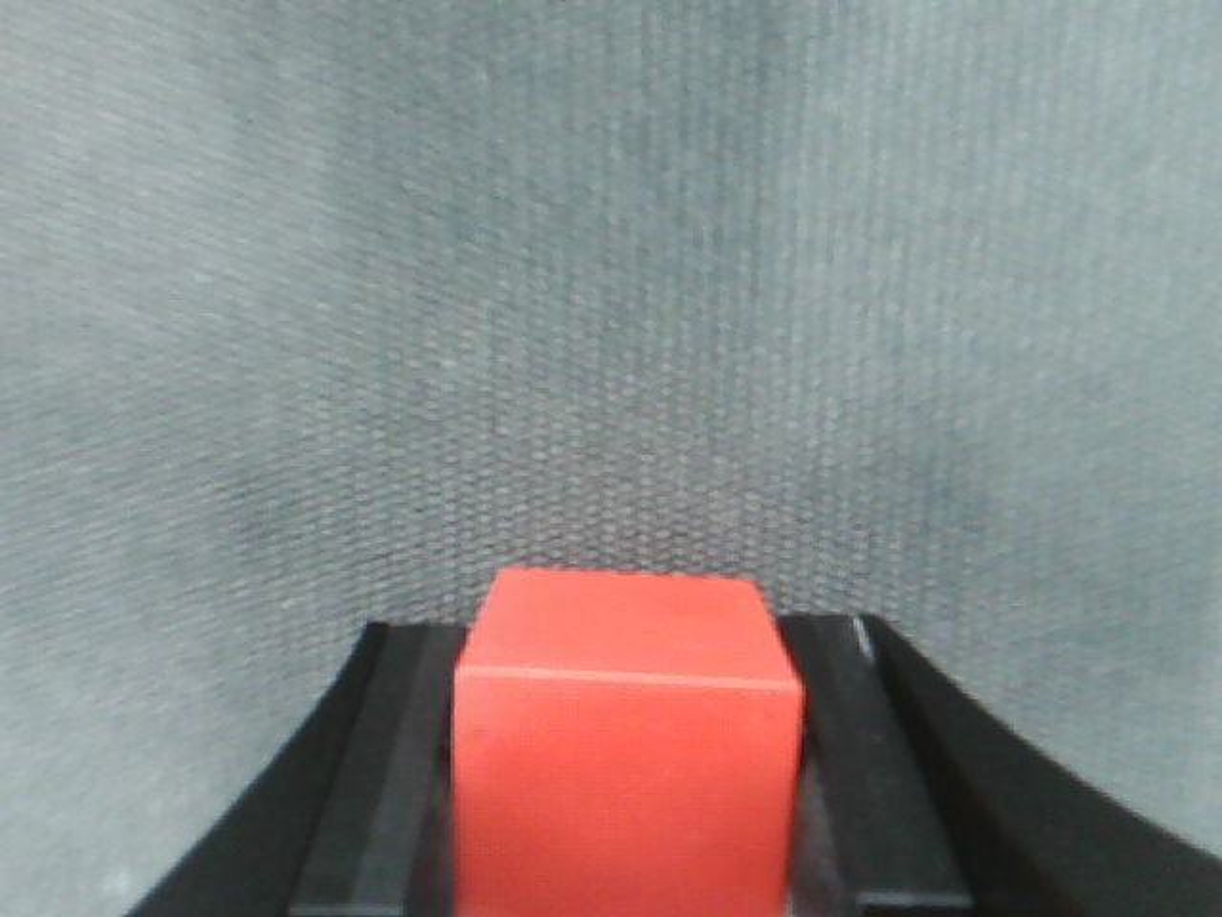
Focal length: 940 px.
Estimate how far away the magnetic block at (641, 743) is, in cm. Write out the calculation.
Real size ≈ 3.3 cm
Endpoints: (455, 743), (799, 743)
Size in pixels = 799 - 455 = 344 px
Distance = focal length * real size / size in pixels = 940 * 3.3 / 344 = 9.0 cm
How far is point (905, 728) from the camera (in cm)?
9.1
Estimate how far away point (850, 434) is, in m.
0.124
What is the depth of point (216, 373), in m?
0.124
